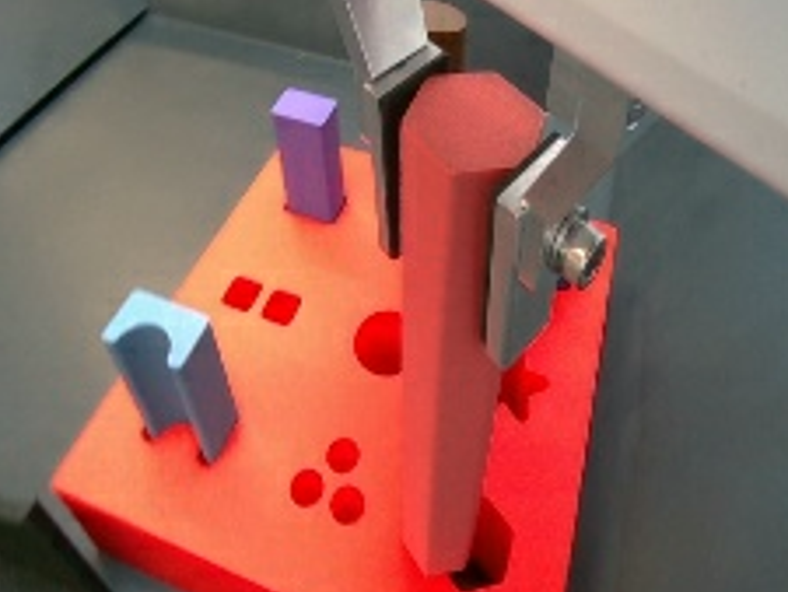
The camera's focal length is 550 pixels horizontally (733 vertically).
If things can only be pushed rightward in the camera's view, which of the purple peg at pixel <313, 155> or the grey-blue peg at pixel <155, 373> should be pushed to widen the gap between them?

The purple peg.

To centre the board at pixel <246, 499> in a zoomed-in view, which direction should the image itself be dragged, right or left?

Right.

If the grey-blue peg at pixel <155, 373> were knocked straight sideways toward the closer of the photo's left and right edges, which edge would it head for, left or right?

Left.

